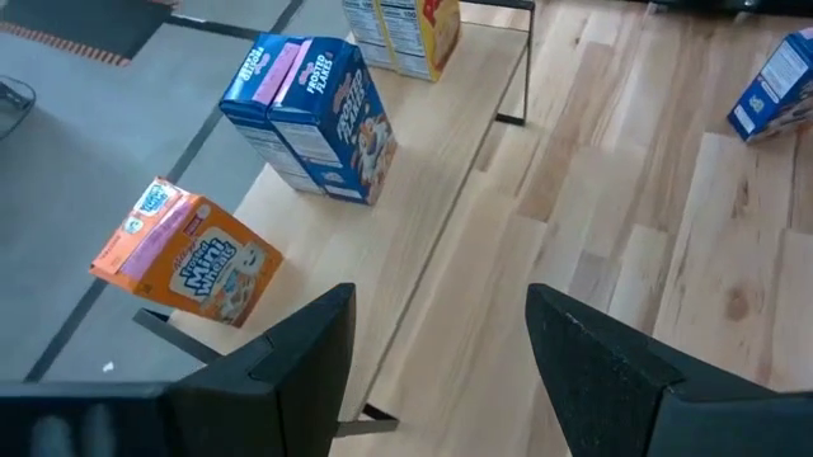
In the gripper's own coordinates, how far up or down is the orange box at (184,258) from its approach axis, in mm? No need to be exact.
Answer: down: 52 millimeters
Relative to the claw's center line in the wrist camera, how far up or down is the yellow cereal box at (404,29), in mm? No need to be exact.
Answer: up: 100 millimeters
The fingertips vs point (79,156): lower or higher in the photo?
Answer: lower
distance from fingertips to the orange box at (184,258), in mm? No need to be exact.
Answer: 220 millimeters
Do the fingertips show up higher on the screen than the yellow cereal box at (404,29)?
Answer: no
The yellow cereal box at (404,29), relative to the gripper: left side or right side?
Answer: left
